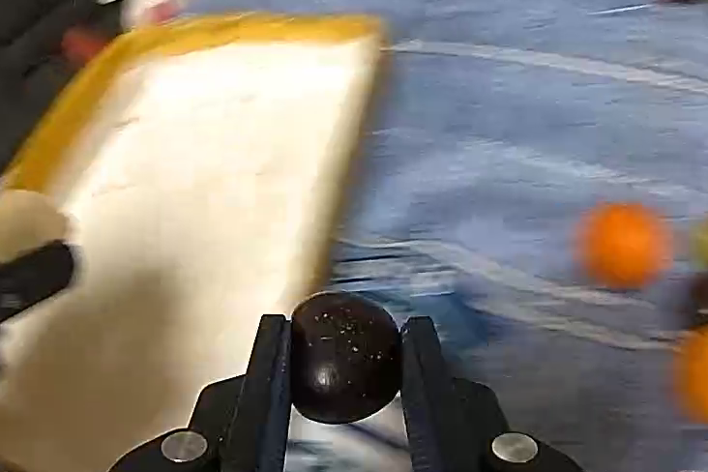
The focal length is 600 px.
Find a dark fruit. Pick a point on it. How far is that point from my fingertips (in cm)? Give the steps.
Where the fingertips would meet: pixel (344, 341), depth ≈ 12.9 cm
Dark fruit: pixel (345, 358), depth ≈ 11.0 cm
Forward = object depth - fingertip depth = 11.0 - 12.9 = -1.9 cm
Right of the fingertips ≈ 0.0 cm
Down from the fingertips ≈ -0.2 cm
Straight-line distance = √(forward² + right² + down²) = √((-1.9)² + 0.0² + (-0.2)²) = 1.9 cm
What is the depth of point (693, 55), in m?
0.299
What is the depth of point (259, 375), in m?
0.092
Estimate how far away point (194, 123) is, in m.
0.376
